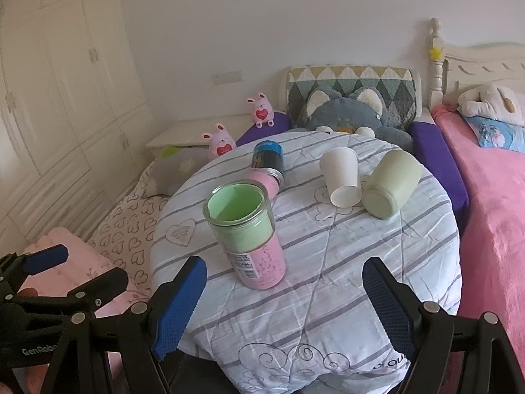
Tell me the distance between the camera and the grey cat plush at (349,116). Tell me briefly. It's roughly 97.5 centimetres from the lens.
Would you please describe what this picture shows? Two black grippers face a round table draped in a striped white cloth with several cups on it, in a bedroom with white cupboards, plush toys and a bed with pink bedding.
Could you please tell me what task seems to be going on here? The grippers seem to be set up to handle or stack the cups on the table.
